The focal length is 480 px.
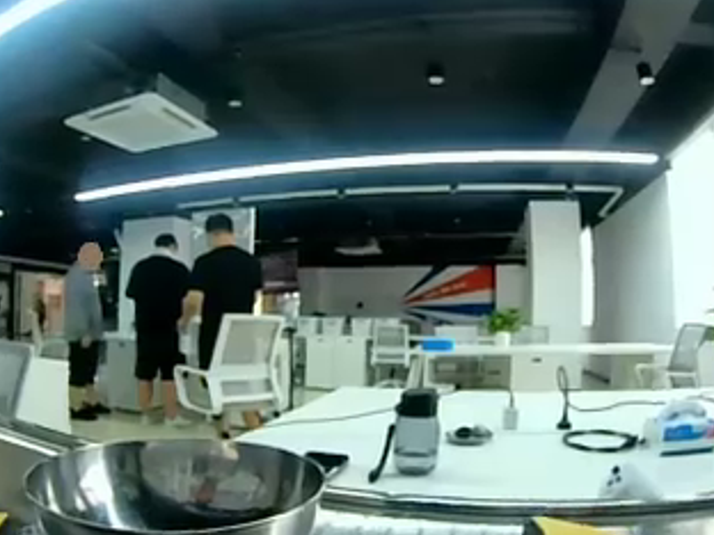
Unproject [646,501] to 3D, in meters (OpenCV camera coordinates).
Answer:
(0.312, 0.231, 0.394)

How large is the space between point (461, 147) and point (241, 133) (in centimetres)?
212.5

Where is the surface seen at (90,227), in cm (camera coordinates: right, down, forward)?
(-313.0, -51.2, 510.9)

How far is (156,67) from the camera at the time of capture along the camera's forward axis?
119.47 inches

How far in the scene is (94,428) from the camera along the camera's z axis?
342.6 centimetres

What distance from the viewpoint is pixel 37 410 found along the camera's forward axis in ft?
5.790

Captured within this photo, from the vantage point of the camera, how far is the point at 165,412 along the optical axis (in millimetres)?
3782

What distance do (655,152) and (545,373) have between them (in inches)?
102.10

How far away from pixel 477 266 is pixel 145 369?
3.767m

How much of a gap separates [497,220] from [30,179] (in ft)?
17.502

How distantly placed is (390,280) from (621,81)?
3318mm

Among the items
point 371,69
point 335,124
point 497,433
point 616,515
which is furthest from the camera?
point 335,124

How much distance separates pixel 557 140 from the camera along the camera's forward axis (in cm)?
445.3

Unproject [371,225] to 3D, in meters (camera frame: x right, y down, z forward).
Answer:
(0.180, -0.495, 5.681)

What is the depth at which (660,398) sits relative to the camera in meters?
1.184

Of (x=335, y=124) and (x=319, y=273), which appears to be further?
(x=319, y=273)

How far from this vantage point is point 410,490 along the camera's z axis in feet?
2.053

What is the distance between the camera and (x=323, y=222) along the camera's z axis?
5.690m

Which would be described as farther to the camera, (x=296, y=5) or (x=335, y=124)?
(x=335, y=124)

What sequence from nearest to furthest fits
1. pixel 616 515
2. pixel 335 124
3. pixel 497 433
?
pixel 616 515
pixel 497 433
pixel 335 124

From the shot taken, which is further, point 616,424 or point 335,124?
point 335,124

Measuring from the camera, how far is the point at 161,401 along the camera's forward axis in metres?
3.781

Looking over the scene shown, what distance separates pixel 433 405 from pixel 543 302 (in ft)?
15.927
